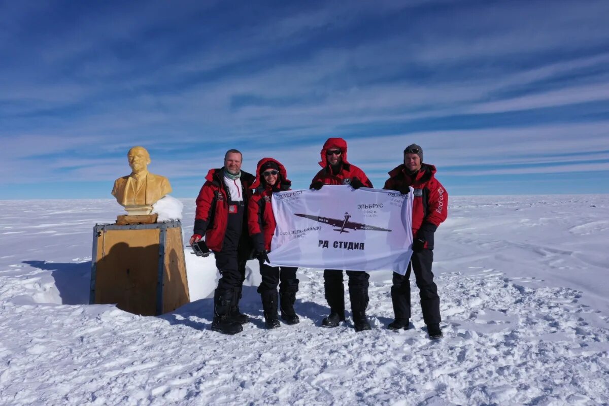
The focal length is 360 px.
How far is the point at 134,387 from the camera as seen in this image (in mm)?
2896

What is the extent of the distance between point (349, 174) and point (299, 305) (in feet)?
6.93

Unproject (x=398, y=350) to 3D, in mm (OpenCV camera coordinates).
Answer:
(930, 1461, 3543)

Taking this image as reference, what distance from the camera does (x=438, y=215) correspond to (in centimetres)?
390

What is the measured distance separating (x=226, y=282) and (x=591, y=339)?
3.96 m

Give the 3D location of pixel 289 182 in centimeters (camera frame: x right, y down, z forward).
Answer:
(-20, -26, 455)

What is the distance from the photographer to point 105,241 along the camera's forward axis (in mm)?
5516

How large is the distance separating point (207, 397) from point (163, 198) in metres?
3.98

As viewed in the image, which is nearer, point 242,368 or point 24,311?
point 242,368

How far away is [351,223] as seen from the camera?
4.51 m

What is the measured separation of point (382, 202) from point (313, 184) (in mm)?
876

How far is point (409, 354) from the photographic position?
11.3ft

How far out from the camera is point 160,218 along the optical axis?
5.90 meters

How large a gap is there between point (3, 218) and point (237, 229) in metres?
29.7

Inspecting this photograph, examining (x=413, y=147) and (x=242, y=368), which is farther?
(x=413, y=147)

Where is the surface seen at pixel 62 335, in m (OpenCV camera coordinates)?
(-2.66, 1.46, 3.93)

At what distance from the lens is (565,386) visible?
2.82m

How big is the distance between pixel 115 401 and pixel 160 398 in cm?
33

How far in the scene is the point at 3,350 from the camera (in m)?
3.54

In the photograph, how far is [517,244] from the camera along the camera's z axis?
33.1 ft

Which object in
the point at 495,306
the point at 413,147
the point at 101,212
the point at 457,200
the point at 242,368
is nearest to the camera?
the point at 242,368

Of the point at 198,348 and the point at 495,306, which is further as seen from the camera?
the point at 495,306

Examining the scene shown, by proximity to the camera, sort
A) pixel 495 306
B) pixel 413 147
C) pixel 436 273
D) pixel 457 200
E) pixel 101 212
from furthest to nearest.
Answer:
1. pixel 457 200
2. pixel 101 212
3. pixel 436 273
4. pixel 495 306
5. pixel 413 147
